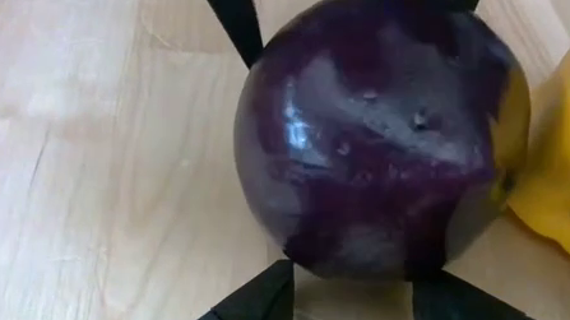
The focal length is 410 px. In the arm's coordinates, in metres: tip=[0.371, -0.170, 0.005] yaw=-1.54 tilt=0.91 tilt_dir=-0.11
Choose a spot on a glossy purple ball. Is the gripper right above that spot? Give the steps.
Glossy purple ball: pixel (376, 126)
Spot straight below the gripper: (344, 280)
Gap right in the picture ≈ -0.008 m (measured in the arm's xy plane; from this camera angle, the point appears right of the landing spot)
Gap up in the picture ≈ 0.004 m
Picture right, in the arm's axes = (cos(yaw), sin(yaw)) = (cos(-1.54), sin(-1.54)) = (0.031, -1.000)
Picture up, in the arm's axes = (-sin(yaw), cos(yaw)) = (1.000, 0.031)
Move = gap right · picture right + gap up · picture up = -0.008 · (0.031, -1.000) + 0.004 · (1.000, 0.031) = (0.004, 0.008) m
Target = tip + move = (0.371, -0.170) + (0.004, 0.008) = (0.375, -0.162) m
Length of the move = √(0.004² + 0.008²) = 0.009 m
Lined up (within 0.02 m)? 0.009 < 0.02, so yes
